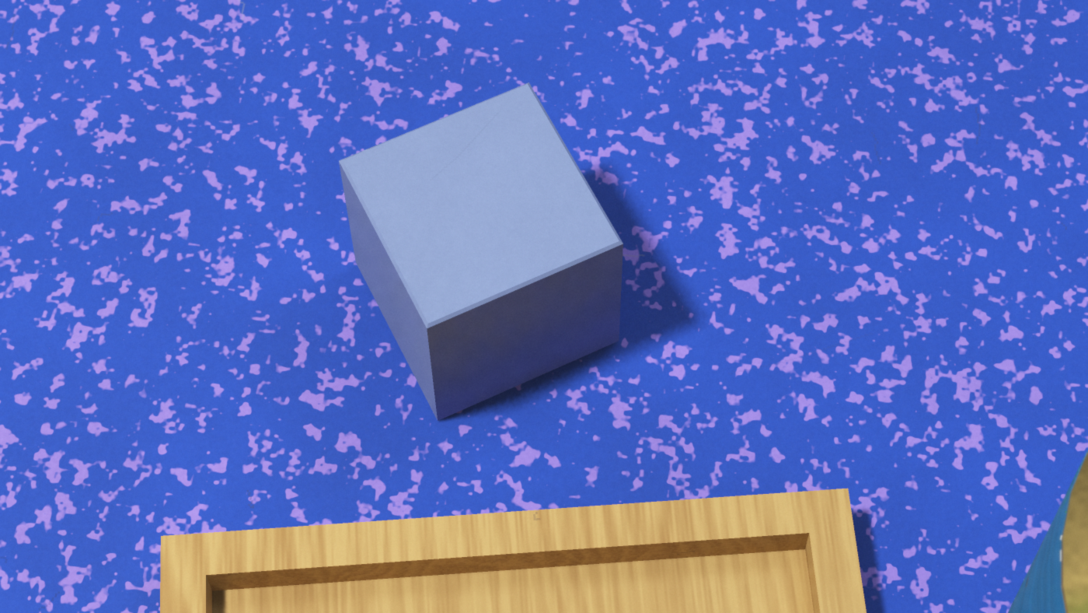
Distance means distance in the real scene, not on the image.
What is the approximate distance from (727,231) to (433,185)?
0.207 ft

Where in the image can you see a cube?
(484, 249)

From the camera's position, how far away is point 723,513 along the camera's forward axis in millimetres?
367

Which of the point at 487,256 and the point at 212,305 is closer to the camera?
the point at 487,256

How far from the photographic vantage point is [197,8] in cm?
42.9

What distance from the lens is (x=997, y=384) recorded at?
389mm

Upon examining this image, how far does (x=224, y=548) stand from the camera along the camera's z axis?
0.365 metres

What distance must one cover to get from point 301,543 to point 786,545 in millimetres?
80

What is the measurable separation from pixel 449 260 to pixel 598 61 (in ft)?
0.251

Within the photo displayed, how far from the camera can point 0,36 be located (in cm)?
42.6

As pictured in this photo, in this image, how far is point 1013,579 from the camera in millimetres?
372

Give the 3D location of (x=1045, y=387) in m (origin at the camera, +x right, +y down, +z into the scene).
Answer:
(0.087, 0.014, 0.389)

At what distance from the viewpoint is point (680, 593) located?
0.368 m

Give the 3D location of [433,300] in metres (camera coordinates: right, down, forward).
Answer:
(-0.018, -0.001, 0.358)

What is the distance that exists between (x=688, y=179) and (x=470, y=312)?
68 mm

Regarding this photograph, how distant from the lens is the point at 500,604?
36.8cm

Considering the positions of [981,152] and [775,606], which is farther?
[981,152]
